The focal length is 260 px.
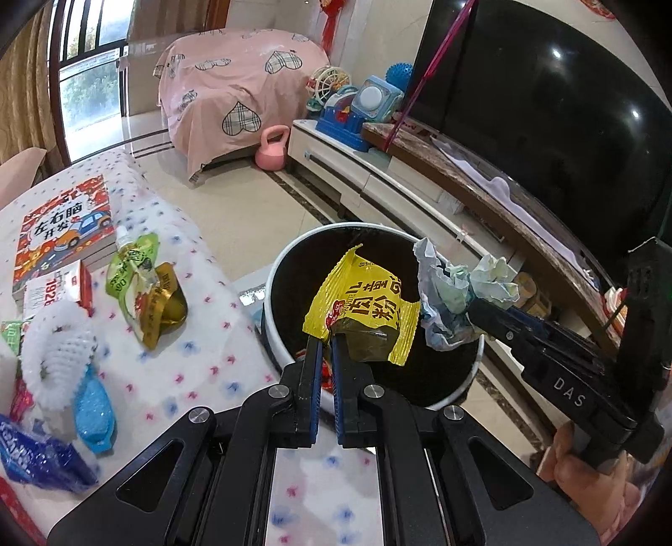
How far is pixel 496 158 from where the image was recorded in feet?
2.282

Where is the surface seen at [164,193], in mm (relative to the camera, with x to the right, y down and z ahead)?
(-809, -419, 1091)

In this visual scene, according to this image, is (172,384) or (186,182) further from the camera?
(186,182)

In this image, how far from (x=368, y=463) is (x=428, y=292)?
0.422ft

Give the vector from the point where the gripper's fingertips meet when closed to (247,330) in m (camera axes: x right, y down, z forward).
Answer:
(-0.061, 0.009, 0.070)

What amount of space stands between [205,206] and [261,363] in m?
1.078

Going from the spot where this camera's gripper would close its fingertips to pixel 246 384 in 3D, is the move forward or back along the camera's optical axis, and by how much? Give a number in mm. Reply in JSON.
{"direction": "forward", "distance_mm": 38}

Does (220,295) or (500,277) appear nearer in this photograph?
(500,277)

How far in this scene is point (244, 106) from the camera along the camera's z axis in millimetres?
1045

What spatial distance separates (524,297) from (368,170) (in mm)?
729

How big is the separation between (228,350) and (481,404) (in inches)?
33.62

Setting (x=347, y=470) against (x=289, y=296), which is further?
(x=289, y=296)

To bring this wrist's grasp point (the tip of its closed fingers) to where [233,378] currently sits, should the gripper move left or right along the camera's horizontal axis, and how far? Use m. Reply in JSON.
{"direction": "left", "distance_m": 0.065}

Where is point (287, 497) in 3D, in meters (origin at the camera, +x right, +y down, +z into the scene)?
(-0.023, 0.146, 0.123)

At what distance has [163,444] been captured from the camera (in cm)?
4.8

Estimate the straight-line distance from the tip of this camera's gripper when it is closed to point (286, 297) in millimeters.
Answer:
112

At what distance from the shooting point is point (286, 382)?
0.085 meters

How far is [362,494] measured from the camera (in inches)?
5.12

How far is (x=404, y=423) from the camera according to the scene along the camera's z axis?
0.198 ft

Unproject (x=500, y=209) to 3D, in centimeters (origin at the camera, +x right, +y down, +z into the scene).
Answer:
(52.8, -19.8, 62.2)

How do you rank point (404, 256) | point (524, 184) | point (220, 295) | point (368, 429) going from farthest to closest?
point (524, 184), point (404, 256), point (220, 295), point (368, 429)

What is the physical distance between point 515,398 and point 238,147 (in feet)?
5.567

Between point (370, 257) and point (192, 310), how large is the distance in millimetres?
200

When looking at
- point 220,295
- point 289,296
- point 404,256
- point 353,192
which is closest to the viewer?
point 220,295

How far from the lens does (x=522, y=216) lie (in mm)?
610

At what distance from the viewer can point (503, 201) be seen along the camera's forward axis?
0.637 metres

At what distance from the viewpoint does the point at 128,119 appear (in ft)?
6.694
